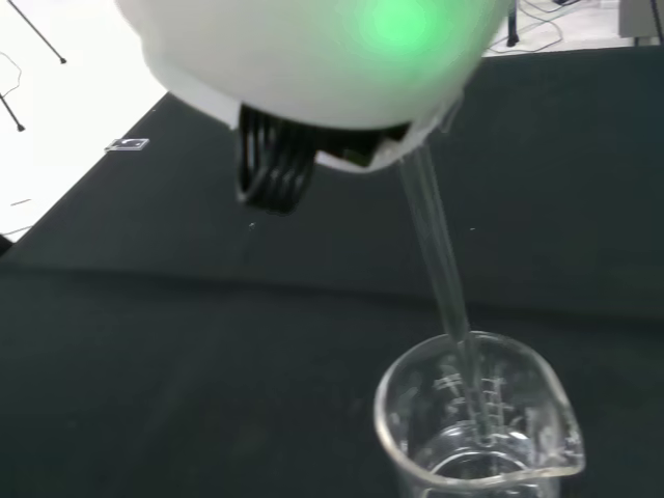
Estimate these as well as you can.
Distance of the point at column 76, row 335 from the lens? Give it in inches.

Approximately 17.9 inches.

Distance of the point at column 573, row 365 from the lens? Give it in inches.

Approximately 13.7 inches.

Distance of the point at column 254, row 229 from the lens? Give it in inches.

Approximately 19.9 inches.

